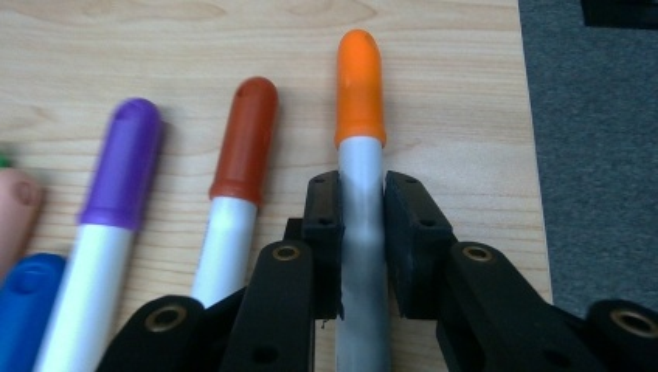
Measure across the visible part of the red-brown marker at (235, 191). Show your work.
Physical size: about 1.7 cm
Edges: (210, 187), (262, 196)
Size in the image = sqrt((262 - 210)^2 + (196 - 187)^2) = 53 px
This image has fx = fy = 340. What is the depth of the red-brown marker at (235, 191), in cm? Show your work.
Depth = focal length * physical size / size in the image = 340 * 1.7 / 53 = 10.9 cm
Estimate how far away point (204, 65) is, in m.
0.14
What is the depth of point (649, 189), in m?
0.79
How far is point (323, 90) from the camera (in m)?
0.13
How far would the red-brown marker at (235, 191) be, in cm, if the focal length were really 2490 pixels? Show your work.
Depth = focal length * physical size / size in the image = 2490 * 1.7 / 53 = 79.9 cm
